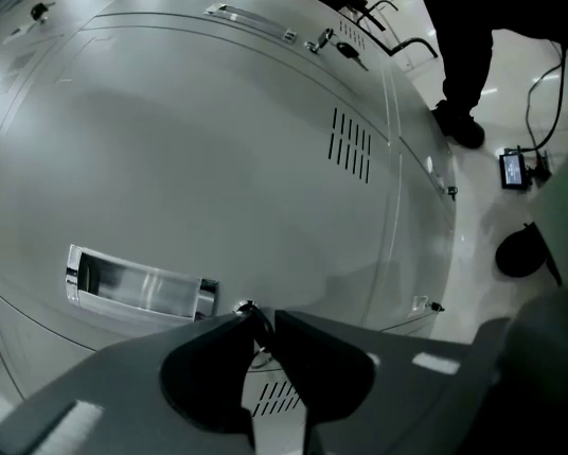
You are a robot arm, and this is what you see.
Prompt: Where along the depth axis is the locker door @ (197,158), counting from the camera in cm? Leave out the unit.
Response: 9

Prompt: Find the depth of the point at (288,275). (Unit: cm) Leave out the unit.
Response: 11

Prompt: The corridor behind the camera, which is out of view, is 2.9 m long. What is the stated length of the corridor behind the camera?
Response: 2.9 m

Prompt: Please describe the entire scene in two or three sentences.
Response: A wide-angle view shows grey metal cabinet doors with chrome handles, ventilation slots and keys in their locks, while the dark jaws of a gripper extend from the bottom edge. At the upper right, the dark-clothed leg and black shoe of a person are visible on a pale, glossy floor. A small device with a lit screen and a cable also appear on the right side.

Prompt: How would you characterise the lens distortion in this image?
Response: Strong, fisheye-like curvature

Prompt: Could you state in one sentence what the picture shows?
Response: The picture shows a gripper positioned in front of grey metal lockers, with part of a person standing nearby.

